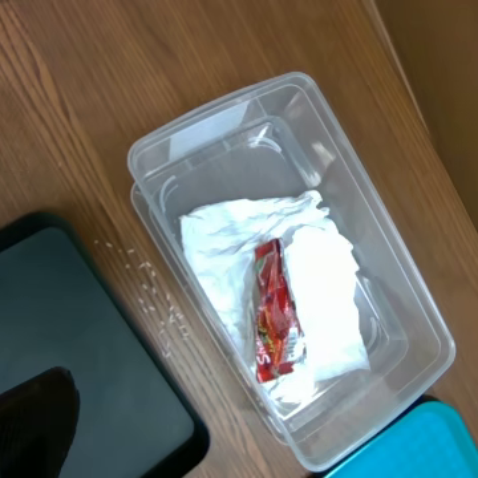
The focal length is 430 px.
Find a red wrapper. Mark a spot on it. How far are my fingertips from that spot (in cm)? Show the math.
Where the fingertips would meet: pixel (282, 393), depth ~ 9.5 cm
Red wrapper: pixel (279, 337), depth ~ 41.1 cm
Ahead = object depth - fingertip depth = 41.1 - 9.5 = 31.6 cm
Right of the fingertips ~ -0.6 cm
Down from the fingertips ~ 5.9 cm
Straight-line distance = sqrt(ahead**2 + right**2 + down**2) = sqrt(31.6**2 + (-0.6)**2 + 5.9**2) = 32.2 cm
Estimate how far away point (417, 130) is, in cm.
55.6
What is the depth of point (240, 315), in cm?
43.2
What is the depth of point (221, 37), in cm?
47.9
